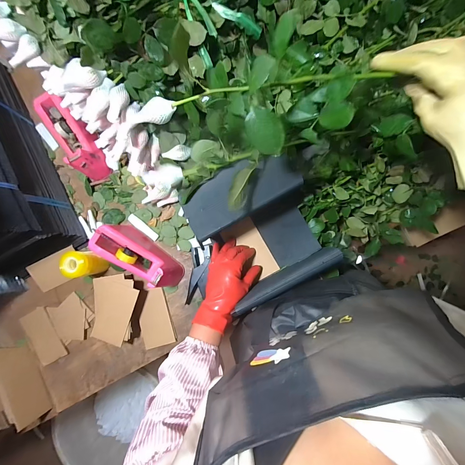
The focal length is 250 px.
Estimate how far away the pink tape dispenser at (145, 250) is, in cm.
58.3
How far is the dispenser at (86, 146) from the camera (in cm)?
59.7
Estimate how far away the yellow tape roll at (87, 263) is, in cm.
59.7
